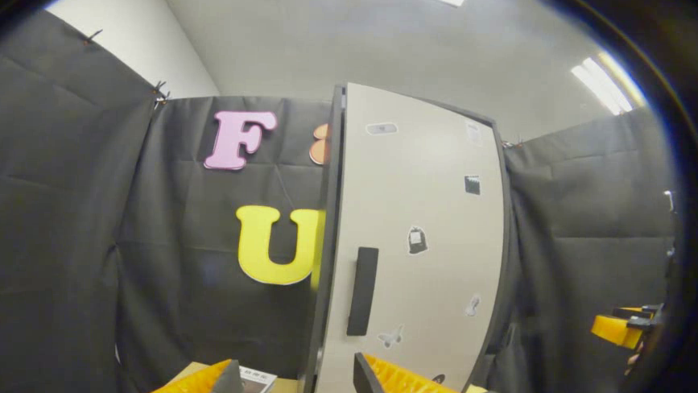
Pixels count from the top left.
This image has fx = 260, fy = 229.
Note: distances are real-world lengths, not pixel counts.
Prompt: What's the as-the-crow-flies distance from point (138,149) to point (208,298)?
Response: 8.2 inches

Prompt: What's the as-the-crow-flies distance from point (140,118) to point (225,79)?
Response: 16.3 inches

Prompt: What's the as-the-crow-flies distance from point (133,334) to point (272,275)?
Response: 6.9 inches

